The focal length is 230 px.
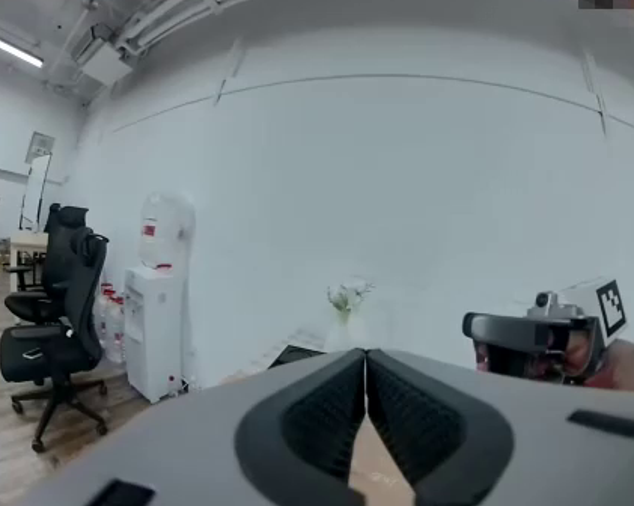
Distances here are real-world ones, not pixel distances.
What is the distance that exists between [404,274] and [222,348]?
1.167 meters

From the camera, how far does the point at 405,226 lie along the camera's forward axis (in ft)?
3.162

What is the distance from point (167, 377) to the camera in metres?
1.361

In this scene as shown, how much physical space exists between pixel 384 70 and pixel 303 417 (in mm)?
1488

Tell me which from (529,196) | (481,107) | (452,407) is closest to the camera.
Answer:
(452,407)

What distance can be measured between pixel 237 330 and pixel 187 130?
1.545 metres

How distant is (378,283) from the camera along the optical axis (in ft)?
3.300

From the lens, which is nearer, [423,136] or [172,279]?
[423,136]

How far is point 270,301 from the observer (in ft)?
4.002

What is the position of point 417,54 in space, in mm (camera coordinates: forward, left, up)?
(947, -534, 1140)

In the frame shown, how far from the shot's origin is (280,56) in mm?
1301

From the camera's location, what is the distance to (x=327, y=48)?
3.821ft

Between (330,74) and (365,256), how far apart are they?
43.48 inches

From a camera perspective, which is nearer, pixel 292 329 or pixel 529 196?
pixel 529 196

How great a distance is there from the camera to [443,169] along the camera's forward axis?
900 millimetres

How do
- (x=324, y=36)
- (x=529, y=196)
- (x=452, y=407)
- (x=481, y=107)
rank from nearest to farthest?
(x=452, y=407), (x=529, y=196), (x=481, y=107), (x=324, y=36)

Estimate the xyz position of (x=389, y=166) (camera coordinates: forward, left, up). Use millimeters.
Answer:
(998, -337, 416)

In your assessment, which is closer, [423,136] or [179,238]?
[423,136]

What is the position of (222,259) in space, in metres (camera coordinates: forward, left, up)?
(1.361, 0.574, -0.043)

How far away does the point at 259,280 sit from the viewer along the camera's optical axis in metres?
1.249

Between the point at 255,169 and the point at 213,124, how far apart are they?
2.021 ft

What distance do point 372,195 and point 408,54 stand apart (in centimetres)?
90.1

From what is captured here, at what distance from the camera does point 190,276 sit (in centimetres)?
146.9
